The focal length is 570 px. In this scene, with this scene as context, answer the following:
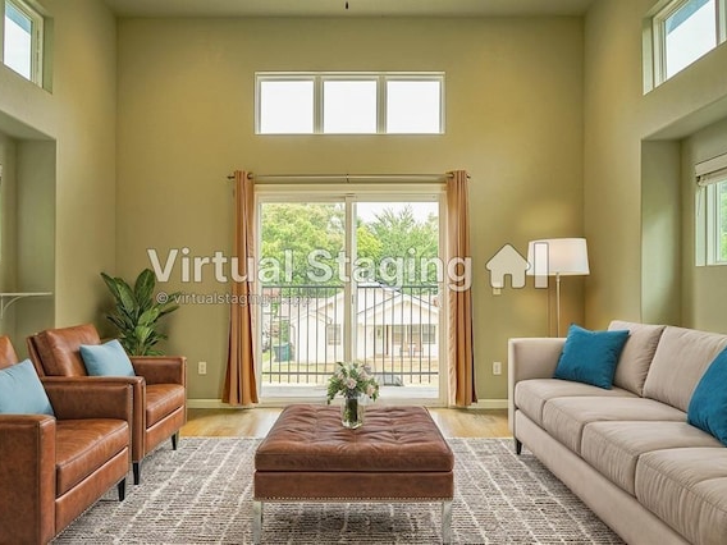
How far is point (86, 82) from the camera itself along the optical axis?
4.92 metres

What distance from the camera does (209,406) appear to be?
5549 millimetres

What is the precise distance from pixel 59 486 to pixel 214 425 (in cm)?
254

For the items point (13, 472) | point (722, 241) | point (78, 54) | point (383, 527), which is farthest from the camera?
point (78, 54)

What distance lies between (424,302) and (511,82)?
2328 millimetres

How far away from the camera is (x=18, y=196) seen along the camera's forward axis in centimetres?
440

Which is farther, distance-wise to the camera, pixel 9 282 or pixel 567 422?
pixel 9 282

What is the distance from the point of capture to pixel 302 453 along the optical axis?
8.72 feet

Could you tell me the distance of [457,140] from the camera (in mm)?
5577

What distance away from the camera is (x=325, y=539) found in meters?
2.72

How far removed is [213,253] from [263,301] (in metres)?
0.68

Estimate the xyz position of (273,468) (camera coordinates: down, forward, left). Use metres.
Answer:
(0.92, 2.64, 0.42)

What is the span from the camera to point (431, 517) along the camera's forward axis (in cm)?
297

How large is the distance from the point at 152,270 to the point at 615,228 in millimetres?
4285

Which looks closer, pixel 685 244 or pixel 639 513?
pixel 639 513

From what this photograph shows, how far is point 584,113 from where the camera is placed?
5.60 m

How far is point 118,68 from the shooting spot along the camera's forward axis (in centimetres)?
556

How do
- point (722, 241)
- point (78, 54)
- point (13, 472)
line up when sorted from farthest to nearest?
point (78, 54) > point (722, 241) > point (13, 472)

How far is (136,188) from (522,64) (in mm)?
4001

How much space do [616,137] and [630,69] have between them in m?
0.55

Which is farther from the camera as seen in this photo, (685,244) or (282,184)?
(282,184)

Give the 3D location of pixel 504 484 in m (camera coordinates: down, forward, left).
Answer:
(1.30, 3.50, -0.87)

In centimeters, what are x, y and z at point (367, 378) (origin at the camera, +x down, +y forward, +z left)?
(58, 311, -2)
